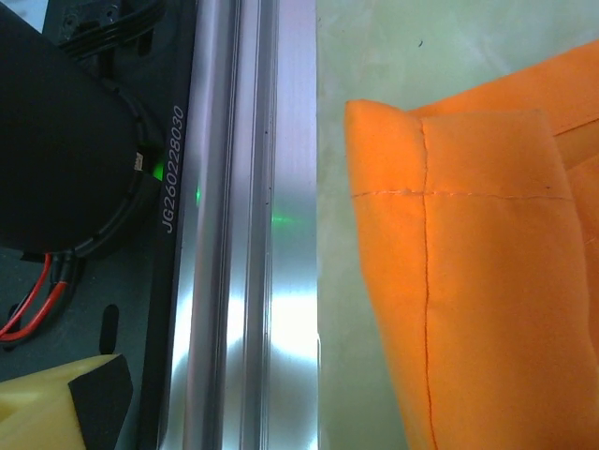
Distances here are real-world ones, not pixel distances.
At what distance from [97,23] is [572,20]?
0.169 m

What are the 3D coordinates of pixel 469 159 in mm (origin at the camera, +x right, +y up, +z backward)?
(39, 15, -85)

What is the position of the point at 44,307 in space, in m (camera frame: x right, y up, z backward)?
(-0.089, -0.028, -0.125)

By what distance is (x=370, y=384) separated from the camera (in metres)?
0.102

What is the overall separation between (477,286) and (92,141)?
0.348 feet

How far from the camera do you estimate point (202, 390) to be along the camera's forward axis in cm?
11.8

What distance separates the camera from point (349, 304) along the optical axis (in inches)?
4.27

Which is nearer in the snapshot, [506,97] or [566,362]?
[566,362]

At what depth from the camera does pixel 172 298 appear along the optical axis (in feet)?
0.407

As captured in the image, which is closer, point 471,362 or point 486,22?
point 471,362

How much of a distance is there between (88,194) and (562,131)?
0.136 meters

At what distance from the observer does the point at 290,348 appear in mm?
113

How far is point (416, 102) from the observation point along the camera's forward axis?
11.9cm

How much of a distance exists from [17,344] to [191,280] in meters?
0.068

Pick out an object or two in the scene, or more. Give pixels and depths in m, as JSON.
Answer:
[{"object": "metal rail", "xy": [253, 235], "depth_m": 0.125}]

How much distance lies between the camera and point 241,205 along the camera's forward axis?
0.425 ft

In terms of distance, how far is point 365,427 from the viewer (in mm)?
100

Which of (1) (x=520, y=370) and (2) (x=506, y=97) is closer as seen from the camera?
(1) (x=520, y=370)
